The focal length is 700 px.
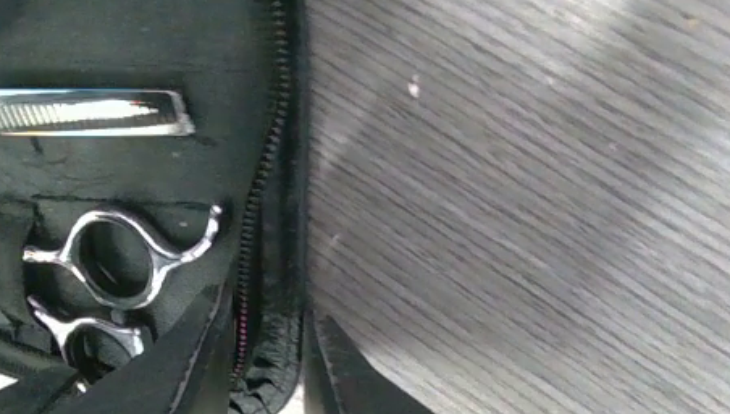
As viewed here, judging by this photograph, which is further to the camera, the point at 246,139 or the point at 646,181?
the point at 246,139

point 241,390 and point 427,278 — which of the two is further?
point 241,390

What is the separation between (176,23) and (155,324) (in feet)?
0.230

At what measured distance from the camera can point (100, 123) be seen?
145 mm

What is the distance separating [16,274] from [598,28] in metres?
0.141

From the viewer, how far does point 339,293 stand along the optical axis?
0.146 metres

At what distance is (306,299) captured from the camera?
0.147 m

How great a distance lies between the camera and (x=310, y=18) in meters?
0.129

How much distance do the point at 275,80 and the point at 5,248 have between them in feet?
0.287

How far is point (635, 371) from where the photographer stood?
0.421ft

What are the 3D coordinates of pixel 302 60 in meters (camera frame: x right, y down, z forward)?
(-0.012, -0.027, 0.129)

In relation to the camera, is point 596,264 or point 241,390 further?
point 241,390

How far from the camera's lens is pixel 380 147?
0.433 ft

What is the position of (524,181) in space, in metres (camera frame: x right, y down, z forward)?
(0.027, -0.004, 0.125)

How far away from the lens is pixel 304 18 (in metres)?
0.128

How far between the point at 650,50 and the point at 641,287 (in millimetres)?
39

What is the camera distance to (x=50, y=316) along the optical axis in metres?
0.168

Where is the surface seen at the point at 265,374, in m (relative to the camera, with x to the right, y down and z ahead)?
(-0.023, 0.038, 0.156)

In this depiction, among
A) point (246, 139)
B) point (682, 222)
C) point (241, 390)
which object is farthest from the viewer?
point (241, 390)

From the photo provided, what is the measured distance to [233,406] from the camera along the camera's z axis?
0.532 feet

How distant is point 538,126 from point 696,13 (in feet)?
0.089

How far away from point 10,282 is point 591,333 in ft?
0.445

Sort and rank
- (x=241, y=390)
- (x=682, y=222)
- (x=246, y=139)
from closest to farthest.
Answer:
(x=682, y=222) → (x=246, y=139) → (x=241, y=390)
